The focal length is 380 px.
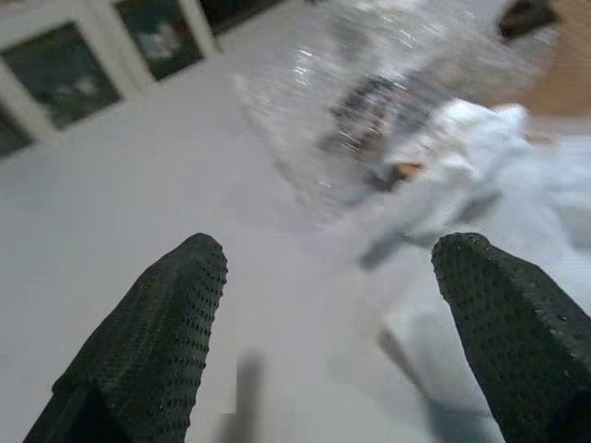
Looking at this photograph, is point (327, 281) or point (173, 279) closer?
point (173, 279)

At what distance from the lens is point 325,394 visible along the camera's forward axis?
0.465 ft

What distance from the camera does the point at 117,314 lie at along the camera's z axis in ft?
0.227

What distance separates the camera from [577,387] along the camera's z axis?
58 mm

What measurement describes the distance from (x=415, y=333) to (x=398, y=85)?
147 mm

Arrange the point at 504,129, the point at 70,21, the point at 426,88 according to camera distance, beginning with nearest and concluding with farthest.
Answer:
the point at 504,129 → the point at 426,88 → the point at 70,21

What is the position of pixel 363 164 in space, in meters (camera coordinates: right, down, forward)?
(0.036, -0.031, 0.211)

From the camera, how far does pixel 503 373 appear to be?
7.3 centimetres

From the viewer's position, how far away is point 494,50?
0.705 feet

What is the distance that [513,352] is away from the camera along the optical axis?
7.0 cm

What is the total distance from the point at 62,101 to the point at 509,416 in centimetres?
126.6

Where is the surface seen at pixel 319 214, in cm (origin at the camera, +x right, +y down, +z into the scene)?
(1.2, -0.3, 22.1)

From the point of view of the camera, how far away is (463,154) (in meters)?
0.174

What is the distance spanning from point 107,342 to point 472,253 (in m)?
0.077

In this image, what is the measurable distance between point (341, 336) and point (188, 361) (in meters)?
0.094

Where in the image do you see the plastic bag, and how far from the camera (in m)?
(370, 101), 0.222 m

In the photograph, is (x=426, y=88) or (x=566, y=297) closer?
(x=566, y=297)

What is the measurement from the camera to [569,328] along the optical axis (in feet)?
0.200
